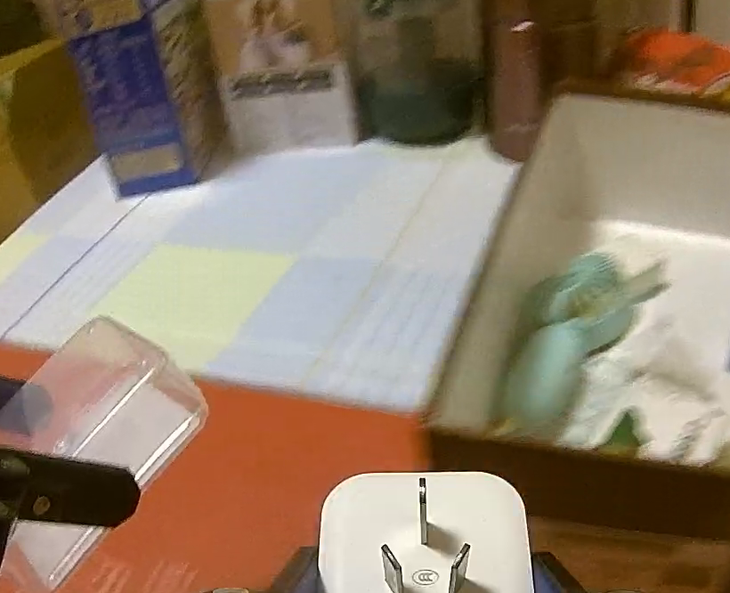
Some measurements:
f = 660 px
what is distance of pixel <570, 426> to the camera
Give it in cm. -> 33.7 centimetres or so.
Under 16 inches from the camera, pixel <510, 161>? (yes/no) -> No
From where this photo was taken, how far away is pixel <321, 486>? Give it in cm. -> Depth: 34.9 centimetres.
